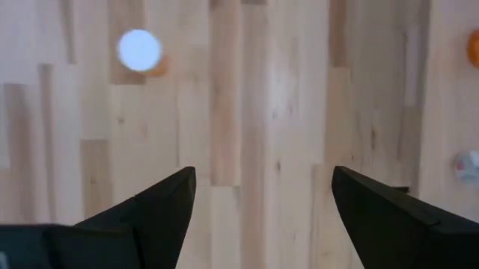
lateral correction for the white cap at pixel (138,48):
Left
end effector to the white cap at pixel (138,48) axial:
0.181 meters
